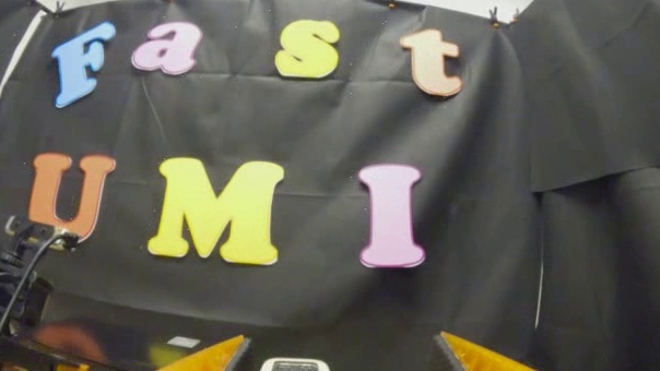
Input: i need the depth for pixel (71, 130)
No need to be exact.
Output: 85 centimetres
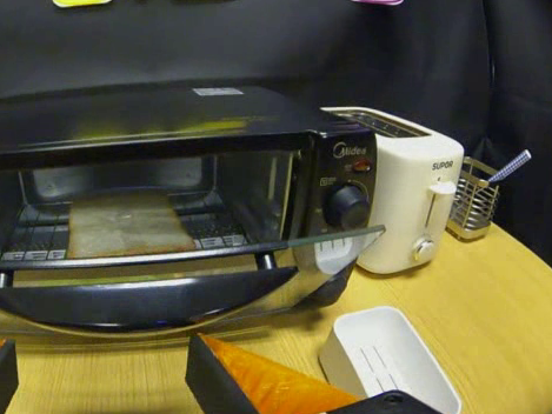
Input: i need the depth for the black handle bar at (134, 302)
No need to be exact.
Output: 14 centimetres
